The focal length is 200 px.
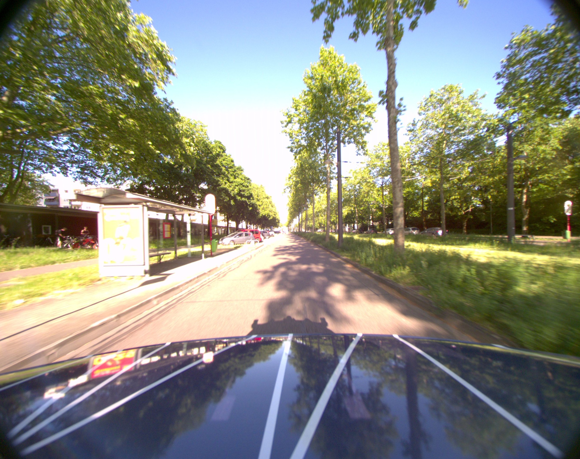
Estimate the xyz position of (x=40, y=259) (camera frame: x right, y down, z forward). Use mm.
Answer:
(-11638, 1297, 9450)

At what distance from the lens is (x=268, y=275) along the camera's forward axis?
7.82m

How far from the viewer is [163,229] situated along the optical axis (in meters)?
9.55

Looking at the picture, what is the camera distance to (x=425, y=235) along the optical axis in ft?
66.6

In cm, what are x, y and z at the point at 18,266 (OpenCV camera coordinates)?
(-1123, 144, 839)

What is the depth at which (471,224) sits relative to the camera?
3736 cm

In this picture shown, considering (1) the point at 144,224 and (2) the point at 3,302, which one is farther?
(1) the point at 144,224

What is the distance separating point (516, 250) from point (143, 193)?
3146cm

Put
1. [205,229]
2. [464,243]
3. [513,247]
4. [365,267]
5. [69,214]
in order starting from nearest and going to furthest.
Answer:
1. [365,267]
2. [513,247]
3. [464,243]
4. [69,214]
5. [205,229]

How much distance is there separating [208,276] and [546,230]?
38.3 meters

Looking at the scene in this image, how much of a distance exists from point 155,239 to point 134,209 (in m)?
1.77

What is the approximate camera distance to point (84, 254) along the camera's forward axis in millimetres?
11294

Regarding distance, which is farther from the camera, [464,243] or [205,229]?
[205,229]

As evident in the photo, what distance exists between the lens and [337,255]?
11.8 meters

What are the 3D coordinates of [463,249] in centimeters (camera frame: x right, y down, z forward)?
(1114, 113, 1318)

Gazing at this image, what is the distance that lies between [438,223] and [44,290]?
5569 cm

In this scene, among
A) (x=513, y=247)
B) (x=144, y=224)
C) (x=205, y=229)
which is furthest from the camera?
(x=205, y=229)

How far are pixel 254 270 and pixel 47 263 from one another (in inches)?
360

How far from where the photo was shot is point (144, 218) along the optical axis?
6.30 metres

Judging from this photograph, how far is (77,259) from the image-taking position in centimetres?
1024

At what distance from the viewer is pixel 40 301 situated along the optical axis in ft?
15.0

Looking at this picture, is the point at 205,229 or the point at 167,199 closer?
the point at 167,199

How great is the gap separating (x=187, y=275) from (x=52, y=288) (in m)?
3.22
